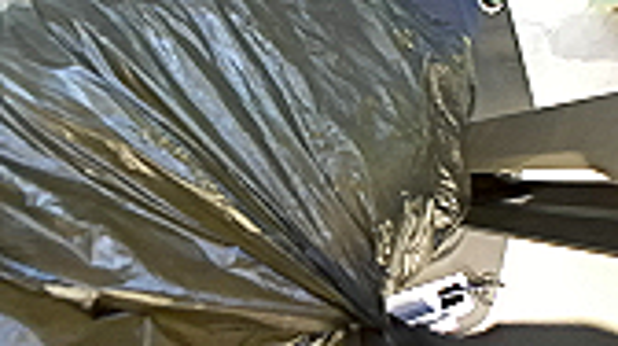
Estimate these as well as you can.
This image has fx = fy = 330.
Is the spot at pixel (332, 259) at less than 16cm from the camera?
Answer:
Yes
How far from the camera would you say the spot at pixel (229, 86) is? Use cm. A rough figure will do.
Answer:
I'd say 14cm.
What's the camera's distance to the spot at pixel (439, 281)? Use cm. A rough figure will do.
Answer:
The camera is 47cm from the spot at pixel (439, 281).
Which sits closer to the camera, the spot at pixel (281, 207) or the white label at (432, 307), in this frame?
Answer:
The spot at pixel (281, 207) is in front.
Which of the spot at pixel (476, 322) and the spot at pixel (369, 277) is at the front, depth-wise?
Answer:
The spot at pixel (369, 277) is in front.
